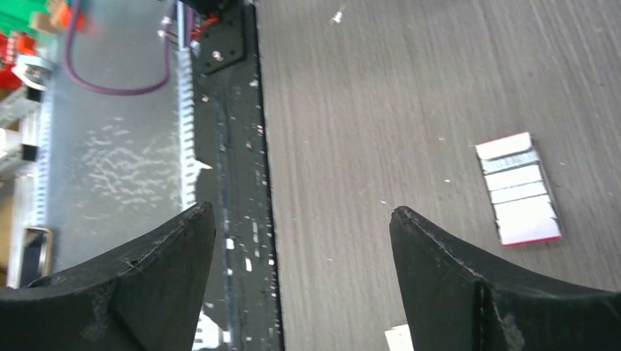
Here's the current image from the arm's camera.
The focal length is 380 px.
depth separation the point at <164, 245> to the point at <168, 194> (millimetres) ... 374
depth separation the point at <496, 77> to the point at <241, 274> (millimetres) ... 105
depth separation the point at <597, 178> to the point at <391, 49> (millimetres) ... 91
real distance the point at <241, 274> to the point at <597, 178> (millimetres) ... 316
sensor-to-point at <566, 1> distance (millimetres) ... 274
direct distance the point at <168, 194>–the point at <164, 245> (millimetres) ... 399
